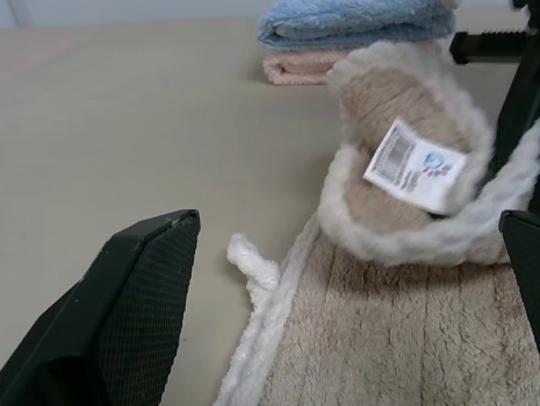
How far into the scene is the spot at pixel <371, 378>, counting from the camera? Roughly 5.7 inches
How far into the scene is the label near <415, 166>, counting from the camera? Roughly 6.6 inches
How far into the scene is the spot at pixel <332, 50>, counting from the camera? Roughly 14.9 inches
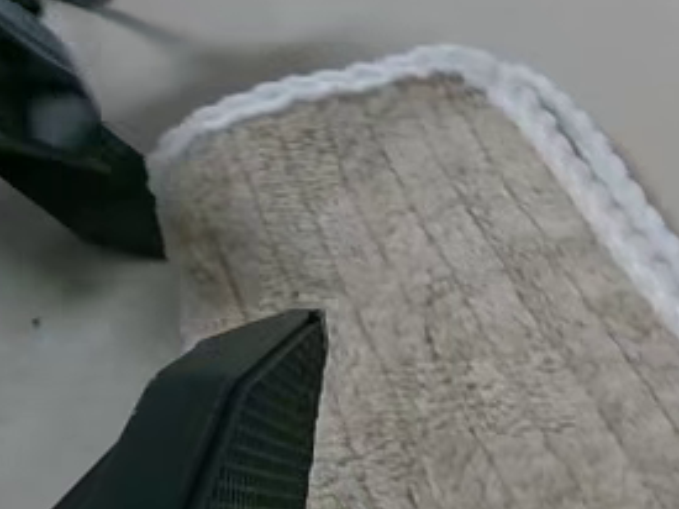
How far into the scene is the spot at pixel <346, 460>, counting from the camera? Roughly 8.2 inches
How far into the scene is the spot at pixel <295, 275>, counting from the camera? Roughly 9.7 inches
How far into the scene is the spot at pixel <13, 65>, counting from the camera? Roughly 9.4 inches
